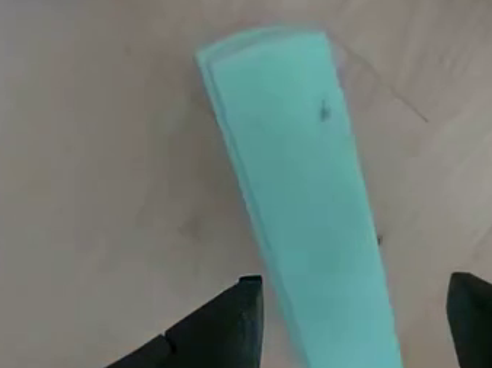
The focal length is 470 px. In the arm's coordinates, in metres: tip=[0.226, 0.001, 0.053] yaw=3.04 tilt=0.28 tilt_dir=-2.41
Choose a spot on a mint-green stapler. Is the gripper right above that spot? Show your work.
Mint-green stapler: pixel (300, 210)
Going straight down, the gripper lands at: (335, 270)
Error right in the image ≈ -0.011 m
Error up in the image ≈ 0.017 m
Image right, in the arm's axes = (cos(yaw), sin(yaw)) = (cos(3.04), sin(3.04)) = (-0.995, 0.101)
Image up, in the arm's axes = (-sin(yaw), cos(yaw)) = (-0.101, -0.995)
Move = error right * image right + error up * image up = -0.011 * (-0.995, 0.101) + 0.017 * (-0.101, -0.995) = (0.009, -0.018) m
Goal = tip + move = (0.226, 0.001) + (0.009, -0.018) = (0.235, -0.017) m
Distance to move = sqrt(0.009^2 + (-0.018)^2) = 0.02012 m
Lined up (within 0.02 m)? 0.02012 >= 0.02, so no
